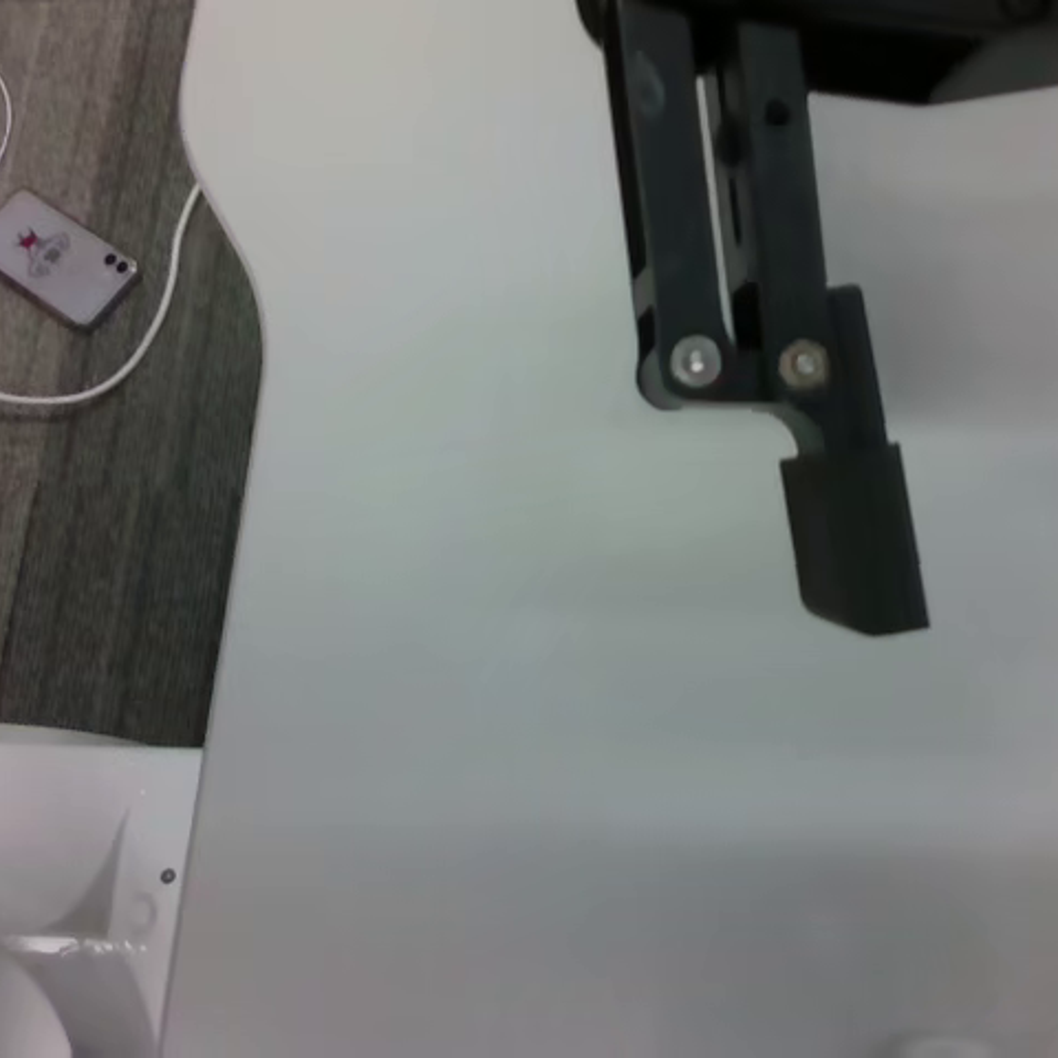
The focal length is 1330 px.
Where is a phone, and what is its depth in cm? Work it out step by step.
Pixel: (65, 265)
Edge pixels: (29, 297), (78, 223)
Size in pixels = √((78 - 29)² + (297 - 223)²) = 89 px
Physical size ≈ 7.6 cm
Distance from the camera = focal length · physical size / size in pixels = 1330 · 7.6 / 89 = 113.6 cm
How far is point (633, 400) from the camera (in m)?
0.228
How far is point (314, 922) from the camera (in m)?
0.203
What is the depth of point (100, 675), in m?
1.039
